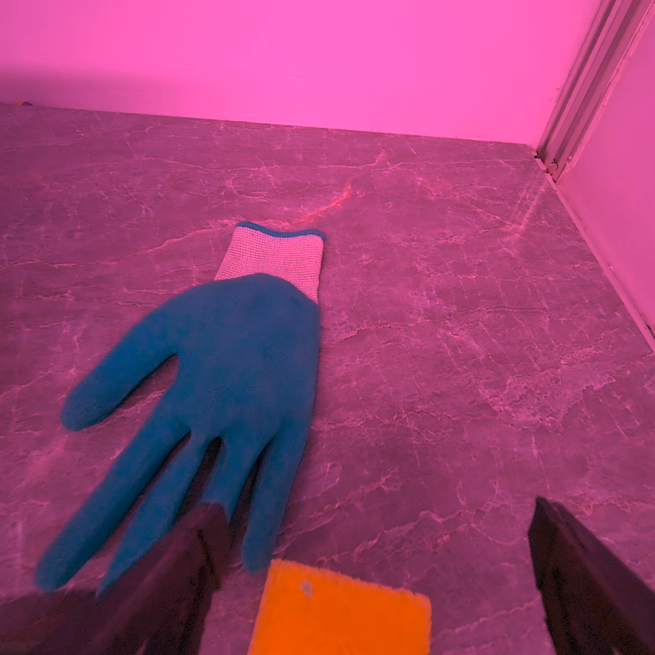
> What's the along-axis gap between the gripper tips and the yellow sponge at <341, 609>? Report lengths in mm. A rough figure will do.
Around 20 mm to go.
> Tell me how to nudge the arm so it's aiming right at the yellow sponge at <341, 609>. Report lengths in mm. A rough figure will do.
14 mm to the left and 74 mm down in the gripper frame.
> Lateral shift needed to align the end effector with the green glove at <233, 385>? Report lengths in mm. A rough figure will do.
About 74 mm to the left.
